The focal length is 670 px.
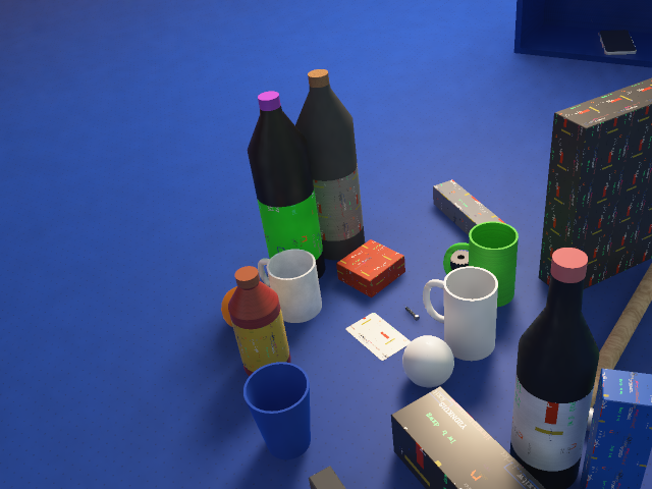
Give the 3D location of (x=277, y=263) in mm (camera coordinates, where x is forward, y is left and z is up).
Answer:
(1019, 73, -29)

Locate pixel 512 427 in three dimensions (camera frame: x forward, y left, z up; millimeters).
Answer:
(737, -205, -201)

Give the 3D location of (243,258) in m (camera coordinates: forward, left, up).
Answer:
(1.158, 0.141, -0.024)

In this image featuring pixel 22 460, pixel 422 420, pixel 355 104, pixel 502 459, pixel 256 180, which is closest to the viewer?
pixel 502 459

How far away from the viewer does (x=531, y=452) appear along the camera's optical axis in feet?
2.348

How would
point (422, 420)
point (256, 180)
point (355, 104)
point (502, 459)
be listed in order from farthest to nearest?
point (355, 104), point (256, 180), point (422, 420), point (502, 459)

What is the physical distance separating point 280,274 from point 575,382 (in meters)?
0.508

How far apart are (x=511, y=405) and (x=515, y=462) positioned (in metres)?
0.150

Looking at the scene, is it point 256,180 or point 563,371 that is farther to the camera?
point 256,180

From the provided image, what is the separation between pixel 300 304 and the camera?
0.990 m

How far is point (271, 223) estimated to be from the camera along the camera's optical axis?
1.013 meters

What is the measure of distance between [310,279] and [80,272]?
454 millimetres

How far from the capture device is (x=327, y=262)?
112.2 cm

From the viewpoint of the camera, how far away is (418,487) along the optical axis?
0.767 meters

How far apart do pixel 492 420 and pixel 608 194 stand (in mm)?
344

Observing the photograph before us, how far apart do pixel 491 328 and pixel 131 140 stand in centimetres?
103.4

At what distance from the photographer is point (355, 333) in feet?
3.207

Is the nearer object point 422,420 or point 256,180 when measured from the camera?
point 422,420

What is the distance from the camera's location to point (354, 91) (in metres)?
1.663

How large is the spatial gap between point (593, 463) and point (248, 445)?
1.326 feet

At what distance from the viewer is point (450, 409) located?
764 millimetres

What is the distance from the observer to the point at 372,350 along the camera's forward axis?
0.946 m

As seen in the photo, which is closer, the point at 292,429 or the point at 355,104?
the point at 292,429
